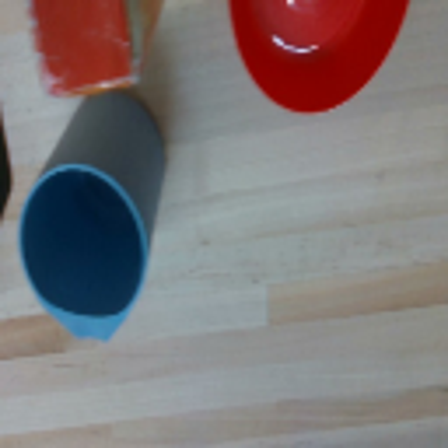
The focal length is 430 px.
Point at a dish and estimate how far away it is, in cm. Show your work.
Pixel: (316, 47)
Endpoints: (243, 56), (383, 56)
Span in the image = 383 − 243 = 140 px
Actual span ≈ 9.3 cm
Depth = focal length × actual span ÷ span in the image = 430 × 9.3 ÷ 140 = 28.6 cm
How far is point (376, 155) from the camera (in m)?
0.347
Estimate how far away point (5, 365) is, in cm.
41.3
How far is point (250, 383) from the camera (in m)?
0.423
